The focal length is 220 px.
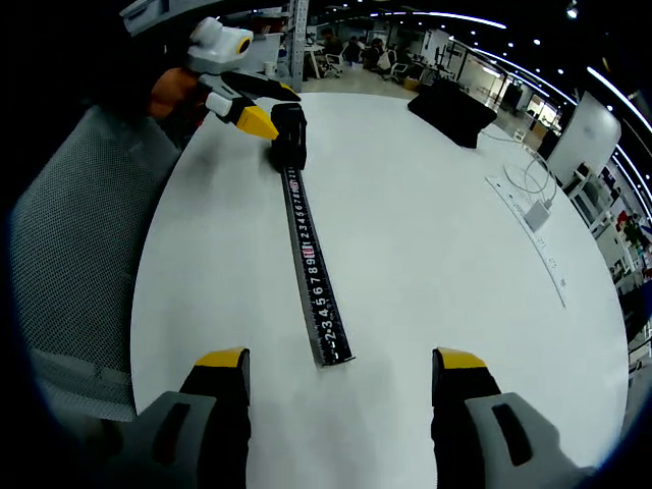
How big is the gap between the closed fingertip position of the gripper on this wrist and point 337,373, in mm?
42

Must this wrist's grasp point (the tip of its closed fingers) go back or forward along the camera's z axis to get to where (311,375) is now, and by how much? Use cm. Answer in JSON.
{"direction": "forward", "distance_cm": 2.3}

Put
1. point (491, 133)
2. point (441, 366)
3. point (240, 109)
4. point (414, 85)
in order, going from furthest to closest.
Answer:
point (414, 85), point (491, 133), point (240, 109), point (441, 366)

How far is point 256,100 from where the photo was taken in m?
0.466

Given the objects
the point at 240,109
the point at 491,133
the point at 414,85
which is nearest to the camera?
the point at 240,109

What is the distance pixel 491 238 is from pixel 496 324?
0.128 meters

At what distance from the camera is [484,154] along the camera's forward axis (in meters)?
0.416

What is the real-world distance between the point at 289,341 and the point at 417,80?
16.371ft

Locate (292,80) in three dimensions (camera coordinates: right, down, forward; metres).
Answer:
(-0.199, -0.819, 0.792)

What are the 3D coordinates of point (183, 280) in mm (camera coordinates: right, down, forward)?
(-151, 30, 178)

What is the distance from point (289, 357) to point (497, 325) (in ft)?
0.709

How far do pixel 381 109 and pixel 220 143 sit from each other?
400 mm

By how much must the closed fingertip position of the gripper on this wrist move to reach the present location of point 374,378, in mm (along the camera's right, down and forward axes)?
(28, 40, 24)

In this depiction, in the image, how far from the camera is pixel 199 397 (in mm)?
50

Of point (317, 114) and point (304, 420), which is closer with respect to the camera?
point (304, 420)

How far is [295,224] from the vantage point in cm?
21.1

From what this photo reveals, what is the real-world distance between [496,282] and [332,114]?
1.463 ft

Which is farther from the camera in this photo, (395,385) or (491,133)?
(491,133)

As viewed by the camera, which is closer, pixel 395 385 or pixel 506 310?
pixel 395 385

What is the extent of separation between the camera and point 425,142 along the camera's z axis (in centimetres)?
38.3

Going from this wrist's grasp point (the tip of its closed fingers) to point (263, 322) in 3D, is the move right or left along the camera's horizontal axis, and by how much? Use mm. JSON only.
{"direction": "left", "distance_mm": 63}

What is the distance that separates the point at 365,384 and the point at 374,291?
0.083 meters

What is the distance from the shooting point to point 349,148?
1.075ft

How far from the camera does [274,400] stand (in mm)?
133

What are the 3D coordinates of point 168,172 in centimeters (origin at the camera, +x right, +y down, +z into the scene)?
(-30.0, -14.2, 28.8)

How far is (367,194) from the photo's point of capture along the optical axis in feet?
0.868

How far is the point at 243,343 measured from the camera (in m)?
0.155
